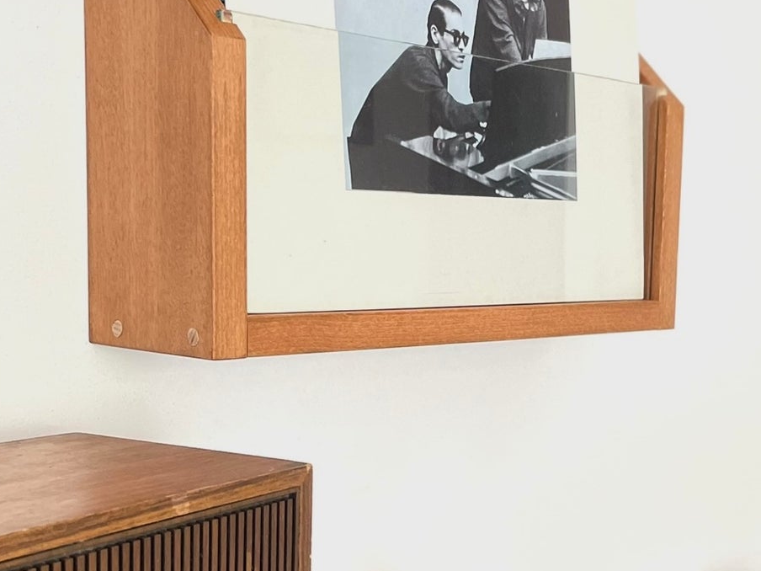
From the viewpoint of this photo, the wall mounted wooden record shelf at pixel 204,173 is 0.87m away.
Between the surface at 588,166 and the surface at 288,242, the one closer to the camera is the surface at 288,242.
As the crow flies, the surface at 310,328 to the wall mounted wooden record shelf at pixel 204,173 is 0.09m.
